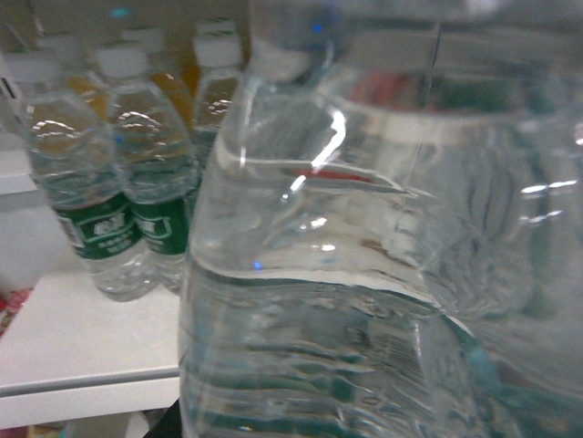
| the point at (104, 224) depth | 0.308 meters |
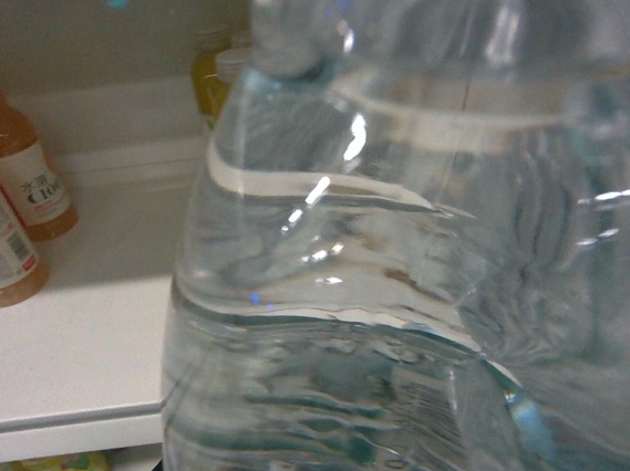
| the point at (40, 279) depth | 0.430 meters |
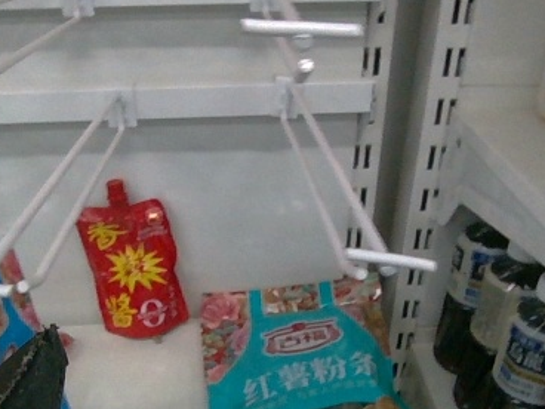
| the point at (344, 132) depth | 0.599 meters |
